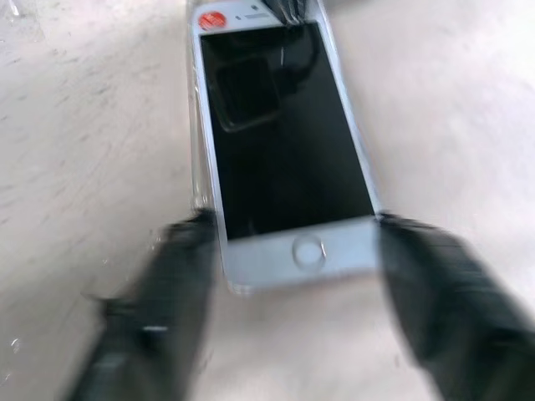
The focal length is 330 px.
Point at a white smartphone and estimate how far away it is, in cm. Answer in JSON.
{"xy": [328, 227], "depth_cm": 11.4}
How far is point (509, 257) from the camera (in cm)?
12.5
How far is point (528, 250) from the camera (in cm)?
12.6
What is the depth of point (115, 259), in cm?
12.2
